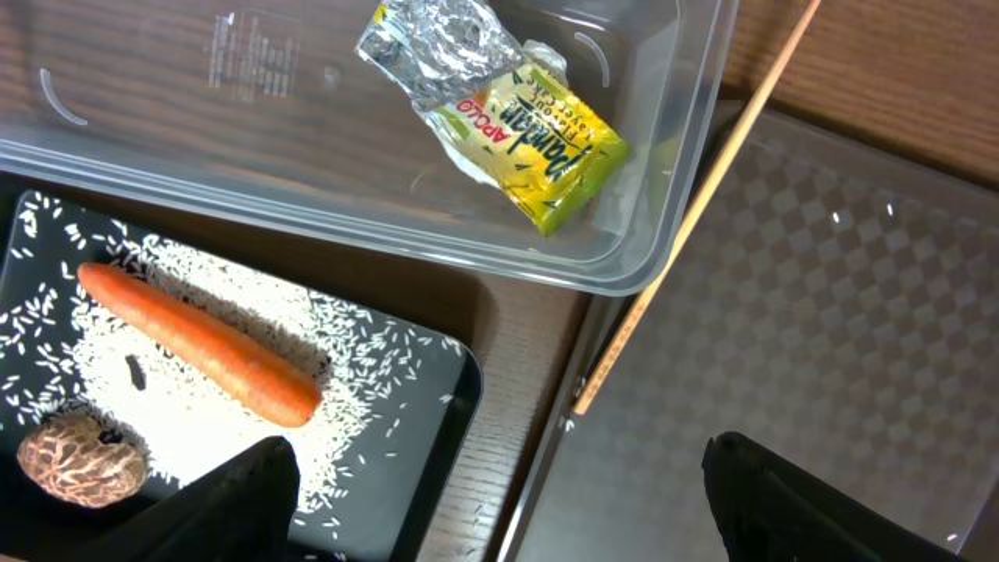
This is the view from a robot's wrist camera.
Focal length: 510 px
How much distance separates the camera from the carrot near <255, 375>, in centimetres? Just the number.
25.7
length the carrot near <255, 375> please
(Unit: centimetres) Just the number.
13.8
Please work out how wide the carrot near <255, 375> is. (Unit: centimetres) Just the number.
2.6
